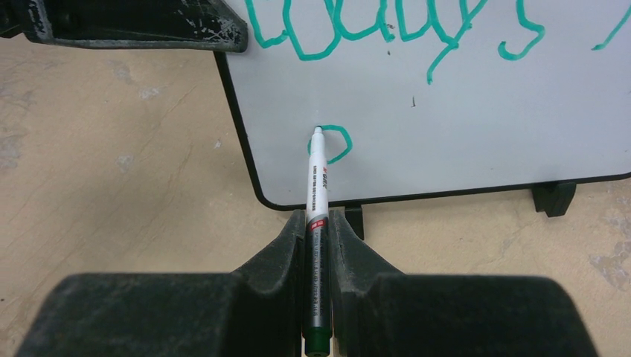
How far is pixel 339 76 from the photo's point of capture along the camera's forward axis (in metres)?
0.17

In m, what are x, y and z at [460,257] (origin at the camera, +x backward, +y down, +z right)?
(-0.260, 0.059, 0.112)

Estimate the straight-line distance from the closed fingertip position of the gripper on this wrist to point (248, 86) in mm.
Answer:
83

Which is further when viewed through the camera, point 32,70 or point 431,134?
point 32,70

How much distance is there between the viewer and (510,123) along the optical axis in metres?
0.20

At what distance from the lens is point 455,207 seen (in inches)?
10.60

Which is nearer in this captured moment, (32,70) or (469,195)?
(469,195)

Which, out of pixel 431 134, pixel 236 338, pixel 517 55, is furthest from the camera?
pixel 431 134

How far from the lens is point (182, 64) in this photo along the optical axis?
0.31 meters

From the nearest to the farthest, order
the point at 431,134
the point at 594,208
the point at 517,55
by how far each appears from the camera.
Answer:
1. the point at 517,55
2. the point at 431,134
3. the point at 594,208

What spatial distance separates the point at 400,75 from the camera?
17.7 centimetres

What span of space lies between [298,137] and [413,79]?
75mm

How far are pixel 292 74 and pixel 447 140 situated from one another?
0.11 metres

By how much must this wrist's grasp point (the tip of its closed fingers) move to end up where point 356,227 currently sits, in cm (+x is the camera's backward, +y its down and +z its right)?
(-9.7, 1.8, 2.8)

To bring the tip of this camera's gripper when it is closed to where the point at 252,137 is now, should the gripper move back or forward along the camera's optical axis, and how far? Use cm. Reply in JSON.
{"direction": "forward", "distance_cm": 4.9}

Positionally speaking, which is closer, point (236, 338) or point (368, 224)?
point (236, 338)

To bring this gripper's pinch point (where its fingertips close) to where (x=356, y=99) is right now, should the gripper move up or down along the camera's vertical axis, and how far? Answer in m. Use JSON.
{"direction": "up", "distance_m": 0.064}

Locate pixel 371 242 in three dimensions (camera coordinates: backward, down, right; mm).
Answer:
(-265, 47, 41)

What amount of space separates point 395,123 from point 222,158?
0.525ft

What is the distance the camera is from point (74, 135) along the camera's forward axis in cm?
29.5

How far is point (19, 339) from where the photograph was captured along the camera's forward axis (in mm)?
254

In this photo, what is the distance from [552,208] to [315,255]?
8.62 inches

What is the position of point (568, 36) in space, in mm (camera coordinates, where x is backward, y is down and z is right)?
(-166, -77, 128)

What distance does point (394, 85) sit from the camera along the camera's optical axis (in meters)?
0.18

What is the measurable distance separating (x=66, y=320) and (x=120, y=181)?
0.29m

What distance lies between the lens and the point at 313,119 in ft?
0.63

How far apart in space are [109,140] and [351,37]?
24.9cm
